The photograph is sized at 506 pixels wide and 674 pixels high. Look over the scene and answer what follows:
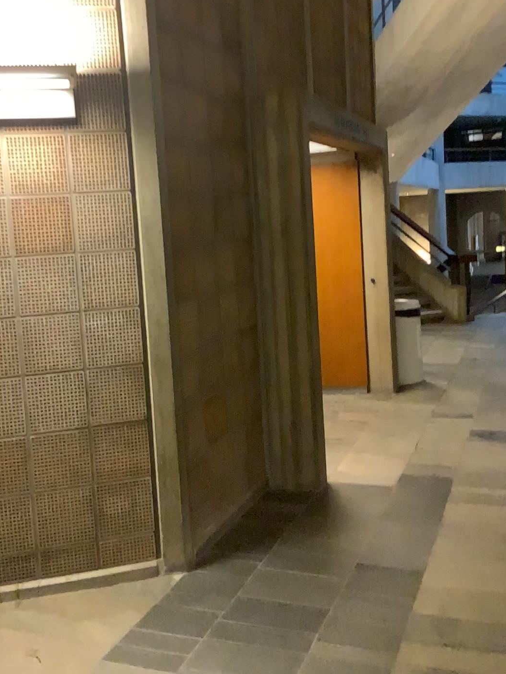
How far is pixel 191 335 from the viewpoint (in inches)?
145

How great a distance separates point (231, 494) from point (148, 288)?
1.39 metres

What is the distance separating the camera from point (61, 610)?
3180 mm

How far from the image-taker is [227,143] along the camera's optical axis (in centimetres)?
409

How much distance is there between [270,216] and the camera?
4.28m

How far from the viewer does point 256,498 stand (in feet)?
14.2

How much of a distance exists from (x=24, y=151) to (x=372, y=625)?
2311mm

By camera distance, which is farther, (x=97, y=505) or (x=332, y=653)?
(x=97, y=505)

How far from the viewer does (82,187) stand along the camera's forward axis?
3215mm

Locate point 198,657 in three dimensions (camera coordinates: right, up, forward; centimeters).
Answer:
(-19, -113, 281)

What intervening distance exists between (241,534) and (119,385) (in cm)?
104

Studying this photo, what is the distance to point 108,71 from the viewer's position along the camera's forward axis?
3.18m

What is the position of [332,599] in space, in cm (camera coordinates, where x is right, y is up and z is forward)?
(32, -105, 317)

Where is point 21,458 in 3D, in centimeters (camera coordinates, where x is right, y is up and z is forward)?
(-98, -51, 331)

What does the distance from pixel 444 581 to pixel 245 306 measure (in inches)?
71.9

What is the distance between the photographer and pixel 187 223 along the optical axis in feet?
11.9

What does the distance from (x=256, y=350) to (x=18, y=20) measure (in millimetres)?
2178

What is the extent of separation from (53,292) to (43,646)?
1366mm

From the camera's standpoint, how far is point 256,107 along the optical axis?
4.35 metres
